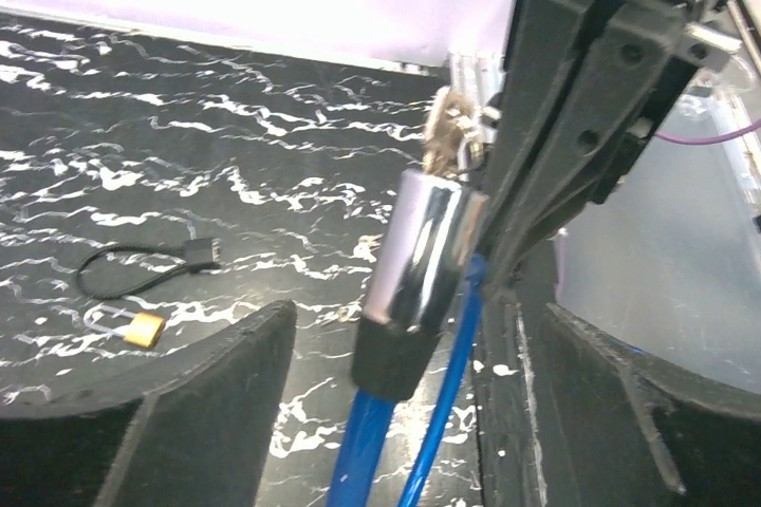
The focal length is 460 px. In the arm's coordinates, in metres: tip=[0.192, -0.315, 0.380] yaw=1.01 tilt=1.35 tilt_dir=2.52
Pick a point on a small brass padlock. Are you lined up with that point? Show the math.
Small brass padlock: at (142, 333)
Spot straight below the gripper: (414, 312)
Gap right in the picture ~ -0.197 m
Gap up in the picture ~ 0.084 m (as if seen from straight overhead; perspective puts the point's pixel below the landing spot)
Picture right, in the arm's axes = (cos(yaw), sin(yaw)) = (cos(1.01), sin(1.01)) = (0.532, 0.847)
Picture up, in the arm's axes = (-sin(yaw), cos(yaw)) = (-0.847, 0.532)
Move = gap right * picture right + gap up * picture up = -0.197 * (0.532, 0.847) + 0.084 * (-0.847, 0.532) = (-0.176, -0.122) m
New position = tip + move = (0.192, -0.315) + (-0.176, -0.122) = (0.016, -0.437) m
Distance to move = sqrt((-0.176)**2 + (-0.122)**2) = 0.214 m
Lined up (within 0.02 m)? 0.214 >= 0.02, so no
